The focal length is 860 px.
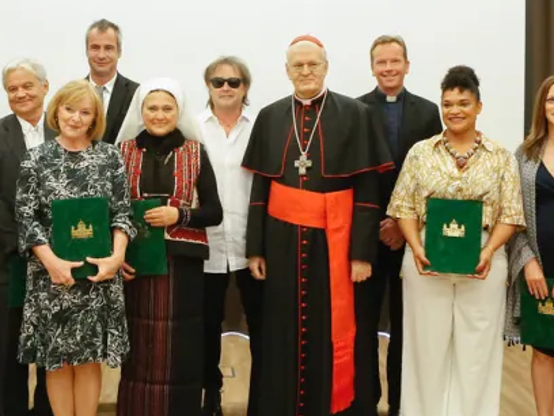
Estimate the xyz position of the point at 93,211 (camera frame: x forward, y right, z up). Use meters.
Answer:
(2.89, -0.63, -0.01)

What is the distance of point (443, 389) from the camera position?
344 centimetres

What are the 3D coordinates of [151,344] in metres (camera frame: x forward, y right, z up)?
(3.18, -0.47, -0.51)

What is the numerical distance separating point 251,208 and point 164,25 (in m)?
2.32

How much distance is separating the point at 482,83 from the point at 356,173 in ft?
7.83

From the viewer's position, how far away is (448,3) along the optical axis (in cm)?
545

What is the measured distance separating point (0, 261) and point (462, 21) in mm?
3424

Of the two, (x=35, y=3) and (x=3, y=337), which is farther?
(x=35, y=3)

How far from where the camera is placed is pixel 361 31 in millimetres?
5465

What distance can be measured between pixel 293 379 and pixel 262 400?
173mm

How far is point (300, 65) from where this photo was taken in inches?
133

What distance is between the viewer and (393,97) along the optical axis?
3.84 meters

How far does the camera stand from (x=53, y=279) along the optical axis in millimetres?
2875

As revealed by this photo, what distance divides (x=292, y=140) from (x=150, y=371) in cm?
106

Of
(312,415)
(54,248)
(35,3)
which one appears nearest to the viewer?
(54,248)

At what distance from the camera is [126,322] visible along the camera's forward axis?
123 inches

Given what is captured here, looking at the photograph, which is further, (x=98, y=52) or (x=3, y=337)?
(x=98, y=52)

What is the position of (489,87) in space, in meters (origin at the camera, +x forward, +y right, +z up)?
(5.51, 1.30, 0.74)

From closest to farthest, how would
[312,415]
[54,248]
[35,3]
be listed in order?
1. [54,248]
2. [312,415]
3. [35,3]

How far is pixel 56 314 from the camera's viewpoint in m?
2.90

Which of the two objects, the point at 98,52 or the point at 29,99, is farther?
the point at 98,52

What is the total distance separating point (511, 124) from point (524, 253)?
2.39 m

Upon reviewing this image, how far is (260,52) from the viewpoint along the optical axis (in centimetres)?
543
